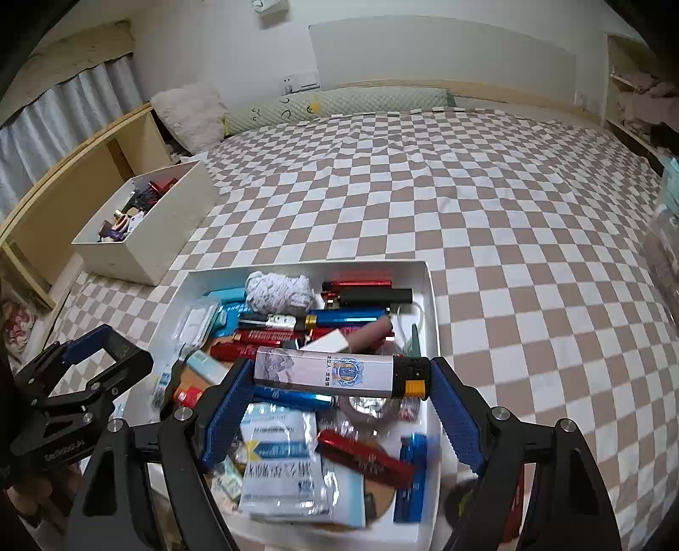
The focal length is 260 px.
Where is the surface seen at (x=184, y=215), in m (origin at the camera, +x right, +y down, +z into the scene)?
(-0.312, -0.151, 0.438)

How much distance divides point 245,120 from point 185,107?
10.24 inches

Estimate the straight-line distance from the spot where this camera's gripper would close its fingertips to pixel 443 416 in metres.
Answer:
0.06

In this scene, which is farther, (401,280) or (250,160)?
(250,160)

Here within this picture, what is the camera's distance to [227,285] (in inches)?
12.80

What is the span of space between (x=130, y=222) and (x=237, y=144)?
51.6 cm

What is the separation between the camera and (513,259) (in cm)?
29.2

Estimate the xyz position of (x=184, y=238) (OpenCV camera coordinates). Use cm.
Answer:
(-31.5, -10.6, 45.0)

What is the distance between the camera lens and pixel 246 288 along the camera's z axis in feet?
0.97

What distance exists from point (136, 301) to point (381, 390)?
47.7 centimetres

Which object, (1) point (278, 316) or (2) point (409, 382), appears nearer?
(2) point (409, 382)

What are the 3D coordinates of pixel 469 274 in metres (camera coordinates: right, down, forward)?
(0.156, -0.021, 0.293)

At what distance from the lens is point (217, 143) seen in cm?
81.8

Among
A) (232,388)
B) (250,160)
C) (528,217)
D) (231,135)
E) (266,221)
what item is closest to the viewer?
(232,388)

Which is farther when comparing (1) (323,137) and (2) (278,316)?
(1) (323,137)

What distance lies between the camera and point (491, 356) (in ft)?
0.73

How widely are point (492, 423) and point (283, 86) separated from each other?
3.938 feet

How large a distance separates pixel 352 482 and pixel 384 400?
0.07 m

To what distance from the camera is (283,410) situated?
0.20 meters

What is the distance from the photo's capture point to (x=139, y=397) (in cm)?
21.9

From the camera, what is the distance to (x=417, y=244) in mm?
337

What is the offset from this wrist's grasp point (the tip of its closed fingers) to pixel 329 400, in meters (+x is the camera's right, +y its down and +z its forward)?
(-0.011, 0.049, 0.065)

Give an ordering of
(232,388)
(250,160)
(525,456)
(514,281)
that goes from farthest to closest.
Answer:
(250,160), (514,281), (232,388), (525,456)

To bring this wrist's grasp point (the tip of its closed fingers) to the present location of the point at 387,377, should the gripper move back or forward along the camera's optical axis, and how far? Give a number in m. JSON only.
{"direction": "back", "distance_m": 0.023}

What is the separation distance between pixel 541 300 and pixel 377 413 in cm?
23.6

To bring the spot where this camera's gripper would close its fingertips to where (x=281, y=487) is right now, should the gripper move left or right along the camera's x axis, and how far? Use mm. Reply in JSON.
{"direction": "left", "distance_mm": 46}

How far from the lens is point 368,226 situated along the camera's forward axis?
37.5 cm
